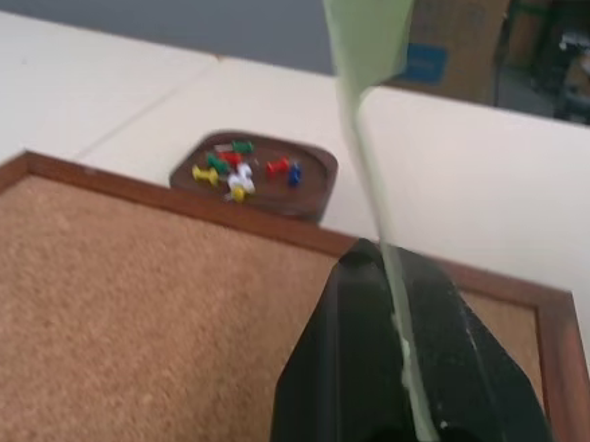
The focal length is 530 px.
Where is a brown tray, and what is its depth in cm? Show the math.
Pixel: (296, 202)
Edge pixels: (190, 154), (332, 190)
Size in the image = √((332 − 190)² + (190 − 154)²) = 146 px
Real size ≈ 8.7 cm
Depth = focal length × real size ÷ size in the image = 530 × 8.7 ÷ 146 = 31.6 cm
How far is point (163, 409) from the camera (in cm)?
16.9
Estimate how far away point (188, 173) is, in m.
0.297
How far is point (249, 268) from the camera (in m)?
0.235
